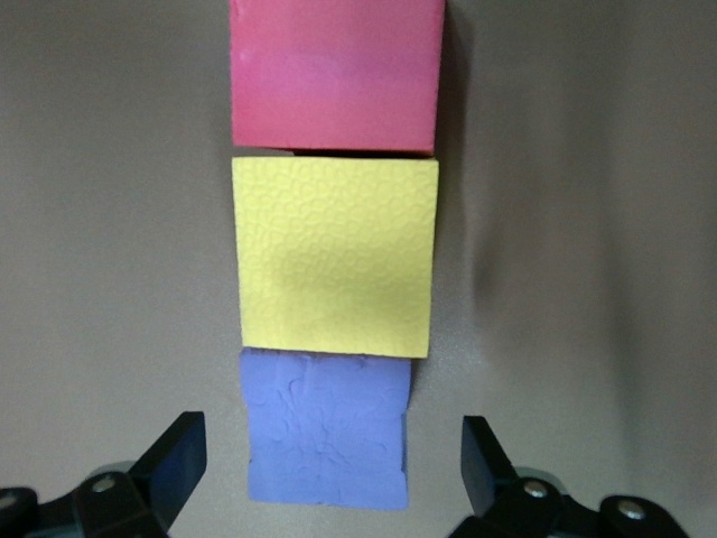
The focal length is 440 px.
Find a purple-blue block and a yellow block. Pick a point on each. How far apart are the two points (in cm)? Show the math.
Purple-blue block: pixel (327, 414), depth ≈ 14.4 cm
Yellow block: pixel (334, 232), depth ≈ 12.7 cm
Difference in the image plane ≈ 5.9 cm
Depth difference = 14.4 - 12.7 = 1.7 cm
Straight-line distance = √(difference in the image plane² + depth difference²) = √(5.9² + 1.7²) = 6.1 cm
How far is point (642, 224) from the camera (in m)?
0.19
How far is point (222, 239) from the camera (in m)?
0.19
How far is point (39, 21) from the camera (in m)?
0.17
